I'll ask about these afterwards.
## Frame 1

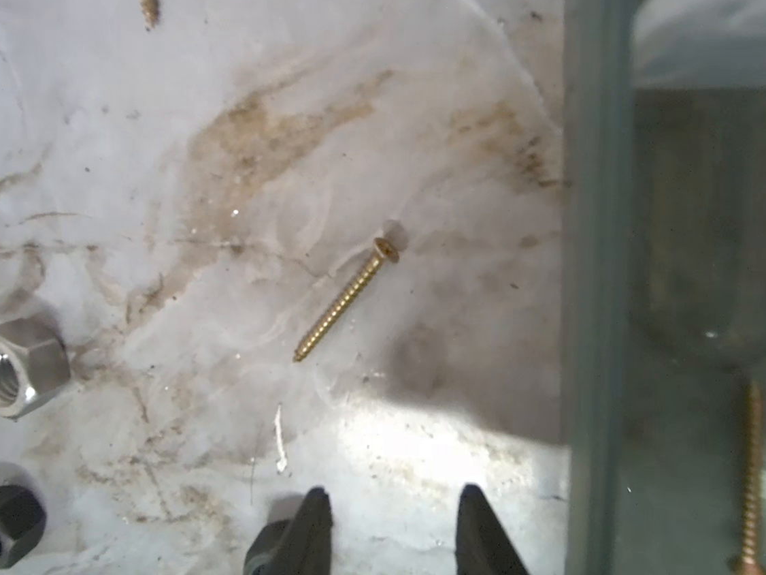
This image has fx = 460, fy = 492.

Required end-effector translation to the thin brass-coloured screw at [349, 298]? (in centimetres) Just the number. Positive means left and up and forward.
(1.0, 2.7, 3.4)
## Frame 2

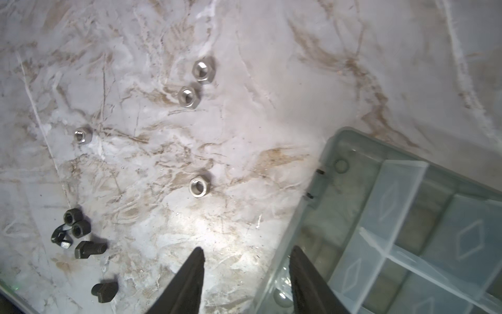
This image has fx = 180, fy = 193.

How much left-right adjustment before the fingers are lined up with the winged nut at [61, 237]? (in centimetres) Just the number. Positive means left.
28.4
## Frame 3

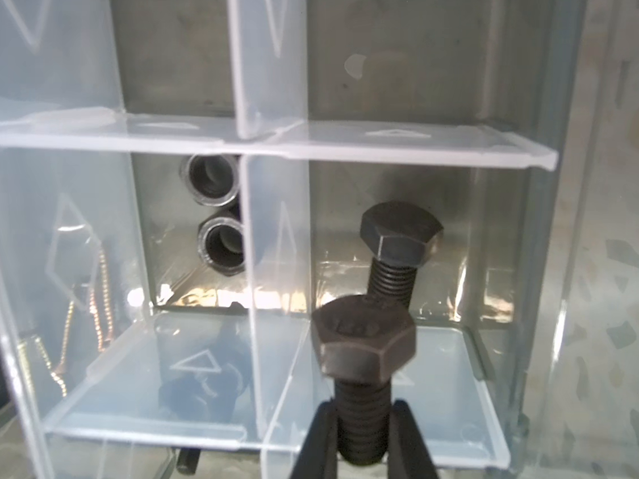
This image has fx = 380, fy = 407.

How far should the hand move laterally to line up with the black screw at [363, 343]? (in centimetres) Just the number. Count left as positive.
-0.1
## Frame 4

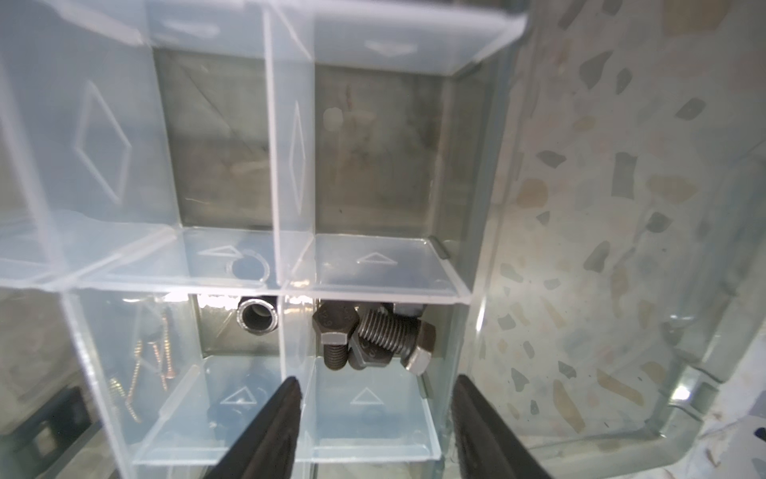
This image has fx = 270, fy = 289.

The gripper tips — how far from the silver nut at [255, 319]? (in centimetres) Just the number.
8.0
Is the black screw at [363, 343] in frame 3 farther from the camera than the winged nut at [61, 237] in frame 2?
No.
